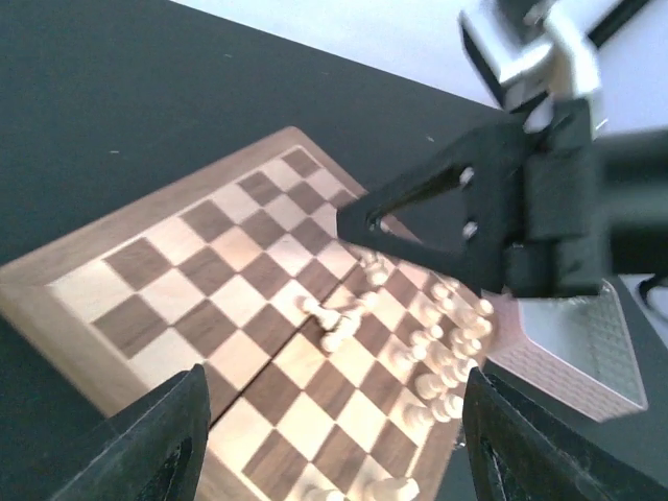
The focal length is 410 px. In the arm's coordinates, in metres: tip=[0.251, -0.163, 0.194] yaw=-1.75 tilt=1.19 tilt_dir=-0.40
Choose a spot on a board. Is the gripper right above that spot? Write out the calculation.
Board: at (193, 276)
Going straight down, the gripper lands at: (186, 492)
Error right in the picture ≈ -0.025 m
Error up in the picture ≈ 0.125 m
Picture right, in the arm's axes = (cos(yaw), sin(yaw)) = (cos(-1.75), sin(-1.75)) = (-0.178, -0.984)
Picture up, in the arm's axes = (-sin(yaw), cos(yaw)) = (0.984, -0.178)
Move = error right · picture right + error up · picture up = -0.025 · (-0.178, -0.984) + 0.125 · (0.984, -0.178) = (0.127, 0.002) m
Goal = tip + move = (0.251, -0.163) + (0.127, 0.002) = (0.378, -0.161) m
Distance to move = √(0.127² + 0.002²) = 0.127 m
Lined up (within 0.02 m)? 0.127 ≥ 0.02, so no
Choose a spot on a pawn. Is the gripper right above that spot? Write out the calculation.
Pawn: at (395, 485)
Going straight down, the gripper lands at: (186, 492)
Error right in the picture ≈ 0.109 m
Error up in the picture ≈ 0.009 m
Picture right, in the arm's axes = (cos(yaw), sin(yaw)) = (cos(-1.75), sin(-1.75)) = (-0.178, -0.984)
Picture up, in the arm's axes = (-sin(yaw), cos(yaw)) = (0.984, -0.178)
Move = error right · picture right + error up · picture up = 0.109 · (-0.178, -0.984) + 0.009 · (0.984, -0.178) = (-0.011, -0.109) m
Goal = tip + move = (0.251, -0.163) + (-0.011, -0.109) = (0.240, -0.272) m
Distance to move = √((-0.011)² + (-0.109)²) = 0.110 m
Lined up (within 0.02 m)? 0.110 ≥ 0.02, so no
